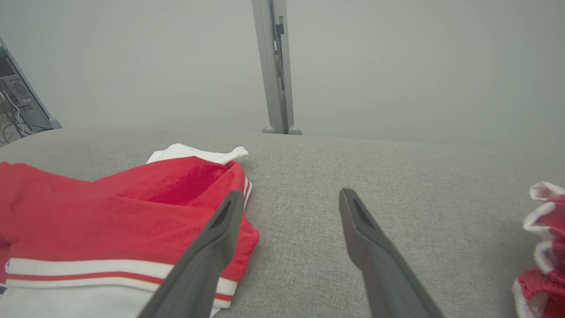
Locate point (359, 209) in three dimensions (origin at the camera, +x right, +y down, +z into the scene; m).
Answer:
(0.030, 0.019, 0.090)

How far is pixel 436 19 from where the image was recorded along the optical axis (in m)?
0.449

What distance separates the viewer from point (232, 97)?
67.0 cm

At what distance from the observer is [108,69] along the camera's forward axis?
745 millimetres

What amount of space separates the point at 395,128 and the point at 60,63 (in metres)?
1.061

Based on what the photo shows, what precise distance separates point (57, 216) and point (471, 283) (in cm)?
30.1

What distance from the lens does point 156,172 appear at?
0.216 metres

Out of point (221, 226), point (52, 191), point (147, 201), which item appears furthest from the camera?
point (52, 191)

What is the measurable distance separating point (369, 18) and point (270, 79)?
0.253 meters

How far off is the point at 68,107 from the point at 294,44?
910mm

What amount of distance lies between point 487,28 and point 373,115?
25.7 centimetres

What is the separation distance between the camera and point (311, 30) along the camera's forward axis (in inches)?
20.75

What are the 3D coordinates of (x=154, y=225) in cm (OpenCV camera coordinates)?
(-9.1, 4.7, 16.6)

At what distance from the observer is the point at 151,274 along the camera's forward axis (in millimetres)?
146

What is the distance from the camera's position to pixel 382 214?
0.670ft

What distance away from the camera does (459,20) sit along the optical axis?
43.8cm

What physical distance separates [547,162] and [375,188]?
0.229 metres

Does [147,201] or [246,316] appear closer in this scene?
[246,316]

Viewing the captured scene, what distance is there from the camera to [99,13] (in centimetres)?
64.6

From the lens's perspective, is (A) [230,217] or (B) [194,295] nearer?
(B) [194,295]

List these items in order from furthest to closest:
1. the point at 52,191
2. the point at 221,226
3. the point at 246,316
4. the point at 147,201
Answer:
the point at 52,191 → the point at 147,201 → the point at 246,316 → the point at 221,226

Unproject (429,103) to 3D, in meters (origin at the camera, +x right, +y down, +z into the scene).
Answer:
(0.328, -0.126, 0.529)

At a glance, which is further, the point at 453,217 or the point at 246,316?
the point at 453,217
